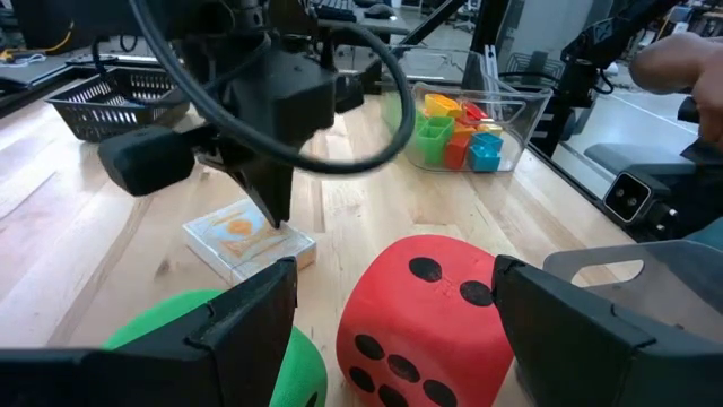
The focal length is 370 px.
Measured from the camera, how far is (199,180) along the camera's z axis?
39.3 centimetres

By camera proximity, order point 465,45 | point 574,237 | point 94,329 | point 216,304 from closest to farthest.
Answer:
point 216,304, point 94,329, point 574,237, point 465,45

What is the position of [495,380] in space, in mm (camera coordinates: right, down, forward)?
(55, 73, 152)

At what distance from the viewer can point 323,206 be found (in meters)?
0.374

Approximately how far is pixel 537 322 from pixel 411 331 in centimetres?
8.2

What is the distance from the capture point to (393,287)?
17.6 cm

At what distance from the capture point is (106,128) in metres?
0.427

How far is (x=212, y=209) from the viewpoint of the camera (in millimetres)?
350

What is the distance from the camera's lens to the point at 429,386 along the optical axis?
164mm

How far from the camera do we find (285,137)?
0.627ft

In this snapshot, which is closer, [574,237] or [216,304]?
[216,304]

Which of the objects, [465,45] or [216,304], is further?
[465,45]

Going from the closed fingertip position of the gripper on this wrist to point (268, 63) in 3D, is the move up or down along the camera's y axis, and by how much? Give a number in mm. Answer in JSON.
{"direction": "up", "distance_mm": 100}

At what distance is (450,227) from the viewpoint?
0.365 m

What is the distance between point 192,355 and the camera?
0.054 metres

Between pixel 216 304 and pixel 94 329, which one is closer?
pixel 216 304

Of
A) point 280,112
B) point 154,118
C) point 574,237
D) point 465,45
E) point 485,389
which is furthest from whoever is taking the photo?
point 465,45

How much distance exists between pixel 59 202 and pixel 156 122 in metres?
0.146

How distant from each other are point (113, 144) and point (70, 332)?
125 mm

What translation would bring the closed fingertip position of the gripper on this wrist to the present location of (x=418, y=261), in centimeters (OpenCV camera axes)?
(1.8, 1.0, 8.4)

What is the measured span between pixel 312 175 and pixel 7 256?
0.269 meters

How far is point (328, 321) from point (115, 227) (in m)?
0.210

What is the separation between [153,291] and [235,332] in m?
0.238

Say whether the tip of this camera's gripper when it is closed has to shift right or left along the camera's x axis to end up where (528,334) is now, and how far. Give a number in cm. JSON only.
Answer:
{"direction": "right", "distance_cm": 2.9}

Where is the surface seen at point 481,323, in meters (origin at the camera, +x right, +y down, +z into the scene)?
(0.052, 0.052, 0.162)

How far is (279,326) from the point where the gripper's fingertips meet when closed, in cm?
3.9

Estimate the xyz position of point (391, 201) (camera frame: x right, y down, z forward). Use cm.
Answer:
(2.8, -0.6, 39.4)
